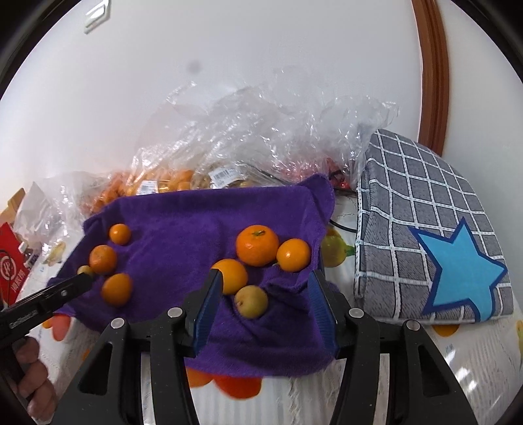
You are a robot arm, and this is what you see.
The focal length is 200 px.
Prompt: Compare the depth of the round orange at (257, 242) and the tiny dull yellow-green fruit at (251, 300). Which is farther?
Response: the round orange

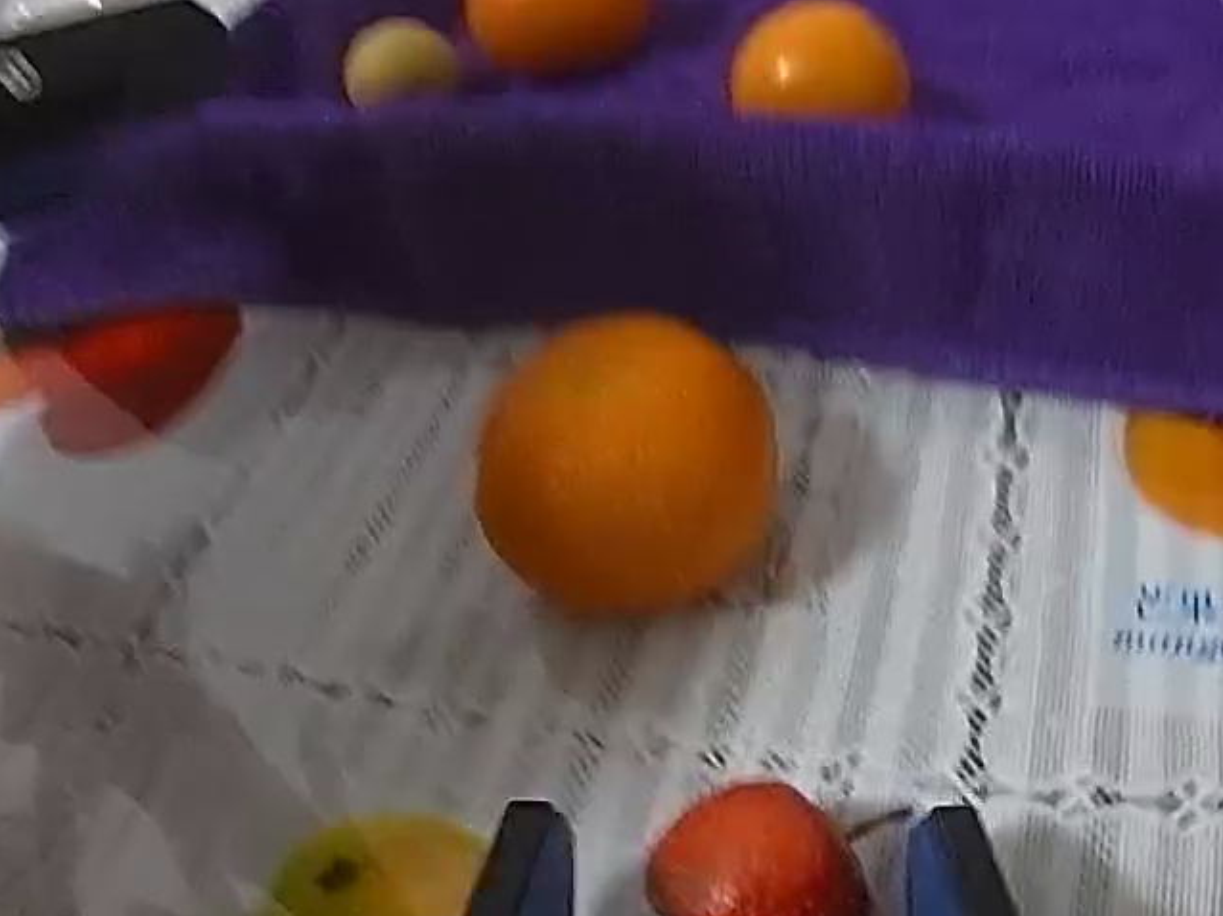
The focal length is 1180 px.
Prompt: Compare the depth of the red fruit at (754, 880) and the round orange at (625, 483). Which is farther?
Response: the round orange

